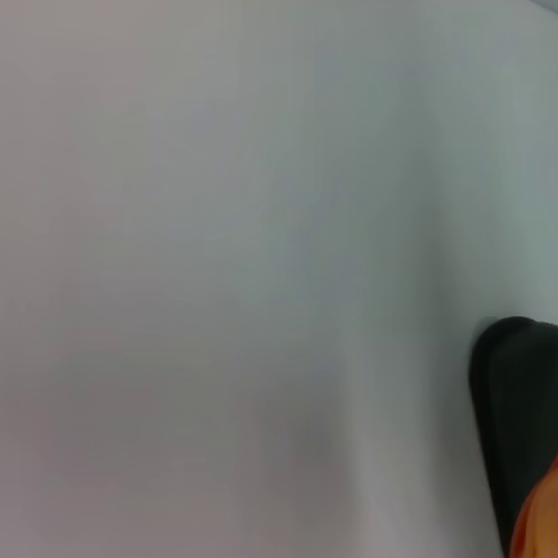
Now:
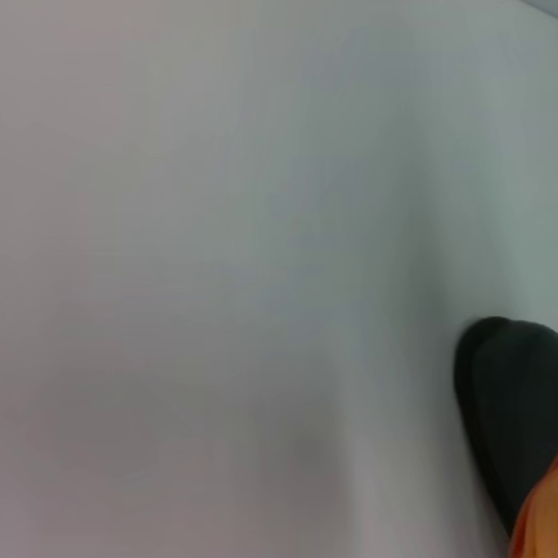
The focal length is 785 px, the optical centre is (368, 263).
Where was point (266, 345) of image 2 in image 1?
[285, 340]
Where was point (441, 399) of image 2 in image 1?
[454, 397]
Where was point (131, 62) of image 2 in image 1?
[158, 59]
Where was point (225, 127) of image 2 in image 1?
[248, 125]
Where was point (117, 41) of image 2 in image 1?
[145, 39]
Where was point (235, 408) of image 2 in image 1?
[254, 402]
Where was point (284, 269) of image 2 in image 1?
[303, 266]
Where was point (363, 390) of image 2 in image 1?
[378, 387]
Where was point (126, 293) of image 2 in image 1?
[150, 287]
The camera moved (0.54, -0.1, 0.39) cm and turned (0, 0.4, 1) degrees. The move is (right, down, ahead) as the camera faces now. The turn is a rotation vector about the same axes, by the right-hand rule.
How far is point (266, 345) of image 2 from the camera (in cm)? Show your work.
In image 1: (285, 340)
Lens distortion: small
With the camera's turn undone = (285, 340) rotated by (0, -0.4, -1) degrees = (281, 342)
Disparity in x = 281 - 266 = 15 px
Pixels from centre = 281 - 368 = -87 px
Depth = (focal length * move right - pixels from centre * move ahead) / disparity = (785 * 0.54 - (-87) * 0.39) / 15 = (423.9 - (-33.93)) / 15 = 457.83 / 15 = 30.5 cm
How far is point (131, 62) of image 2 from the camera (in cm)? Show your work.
In image 1: (158, 59)
Lens distortion: small
With the camera's turn undone = (158, 59) rotated by (0, -0.4, -1) degrees = (149, 62)
Disparity in x = 149 - 131 = 18 px
Pixels from centre = 149 - 368 = -219 px
Depth = (focal length * move right - pixels from centre * move ahead) / disparity = (785 * 0.54 - (-219) * 0.39) / 18 = (423.9 - (-85.41)) / 18 = 509.31 / 18 = 28.3 cm
